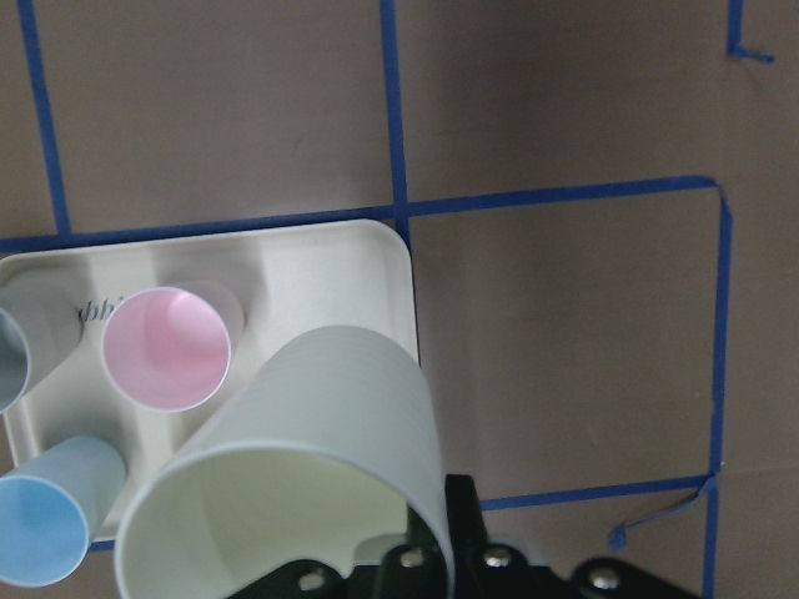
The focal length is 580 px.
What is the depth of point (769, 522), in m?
0.484
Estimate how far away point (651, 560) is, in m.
0.486
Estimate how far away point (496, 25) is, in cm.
39.6
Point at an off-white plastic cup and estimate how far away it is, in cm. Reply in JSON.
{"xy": [308, 467], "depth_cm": 19.1}
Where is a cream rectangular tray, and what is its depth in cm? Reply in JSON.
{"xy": [301, 280], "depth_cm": 42.3}
